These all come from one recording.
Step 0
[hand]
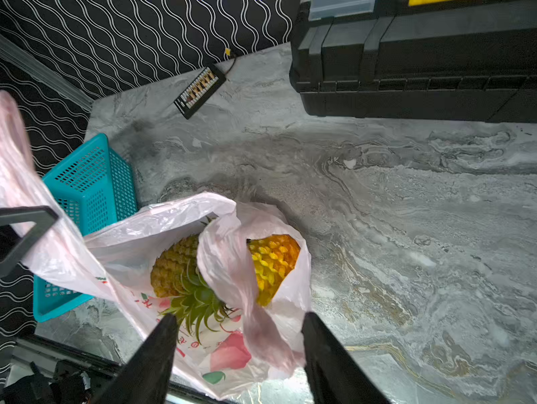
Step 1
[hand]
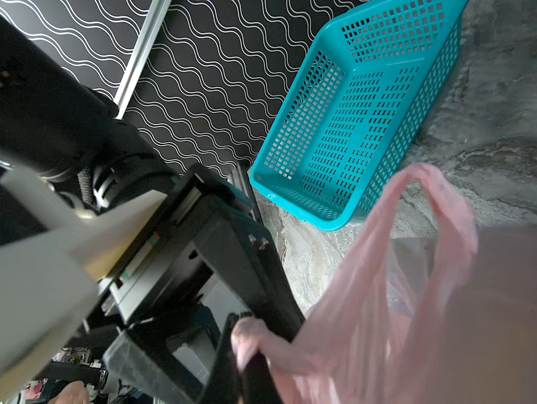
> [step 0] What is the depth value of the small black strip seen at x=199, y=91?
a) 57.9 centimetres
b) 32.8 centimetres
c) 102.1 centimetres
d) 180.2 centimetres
a
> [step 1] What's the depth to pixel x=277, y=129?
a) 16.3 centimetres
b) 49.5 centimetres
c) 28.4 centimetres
b
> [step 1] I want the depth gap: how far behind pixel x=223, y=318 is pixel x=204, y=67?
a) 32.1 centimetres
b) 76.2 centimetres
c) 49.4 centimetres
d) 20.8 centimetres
a
